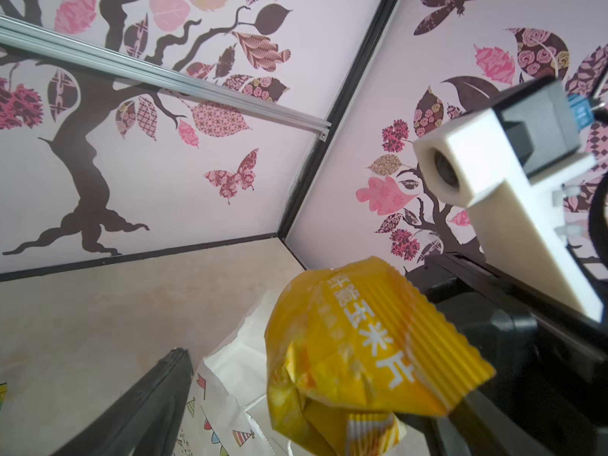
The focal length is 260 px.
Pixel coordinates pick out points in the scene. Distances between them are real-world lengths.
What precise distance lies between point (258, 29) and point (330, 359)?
64.5 cm

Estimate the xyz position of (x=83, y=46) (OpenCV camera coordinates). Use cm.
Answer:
(-33.3, -25.6, 36.5)

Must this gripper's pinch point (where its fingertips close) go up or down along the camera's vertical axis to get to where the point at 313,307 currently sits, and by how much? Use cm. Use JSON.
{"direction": "up", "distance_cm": 1.9}

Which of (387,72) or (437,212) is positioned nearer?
(437,212)

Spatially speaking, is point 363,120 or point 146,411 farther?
point 363,120

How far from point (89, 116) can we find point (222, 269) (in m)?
0.445

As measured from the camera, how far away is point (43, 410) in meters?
0.375

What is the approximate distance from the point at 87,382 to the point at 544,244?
0.596m

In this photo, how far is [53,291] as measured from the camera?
1.629 ft

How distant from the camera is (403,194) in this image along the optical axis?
71.7cm

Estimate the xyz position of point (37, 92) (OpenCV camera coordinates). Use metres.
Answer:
(-0.431, -0.203, 0.391)

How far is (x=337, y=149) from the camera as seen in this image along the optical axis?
0.854m

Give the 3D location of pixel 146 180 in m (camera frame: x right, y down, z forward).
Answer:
(-0.376, -0.106, 0.595)

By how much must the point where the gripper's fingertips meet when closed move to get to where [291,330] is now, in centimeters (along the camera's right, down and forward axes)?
(-0.2, -1.1, 0.2)

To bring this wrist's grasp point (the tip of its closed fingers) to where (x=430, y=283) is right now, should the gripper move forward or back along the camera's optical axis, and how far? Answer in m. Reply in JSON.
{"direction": "forward", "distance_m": 0.039}

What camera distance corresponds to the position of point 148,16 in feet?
1.366

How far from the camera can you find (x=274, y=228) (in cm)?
102.5

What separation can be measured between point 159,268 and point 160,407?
659mm

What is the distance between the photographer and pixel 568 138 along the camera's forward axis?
0.093 meters

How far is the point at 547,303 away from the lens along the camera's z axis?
0.106m

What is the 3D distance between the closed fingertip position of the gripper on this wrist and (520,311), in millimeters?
88

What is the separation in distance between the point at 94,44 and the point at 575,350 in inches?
24.45

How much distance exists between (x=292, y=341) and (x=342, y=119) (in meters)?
0.835

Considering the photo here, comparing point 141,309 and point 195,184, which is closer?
point 141,309

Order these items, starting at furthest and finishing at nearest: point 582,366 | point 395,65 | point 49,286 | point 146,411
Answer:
1. point 395,65
2. point 49,286
3. point 582,366
4. point 146,411

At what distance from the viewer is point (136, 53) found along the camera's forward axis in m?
0.438

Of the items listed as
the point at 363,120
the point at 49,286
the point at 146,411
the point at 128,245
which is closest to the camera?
the point at 146,411
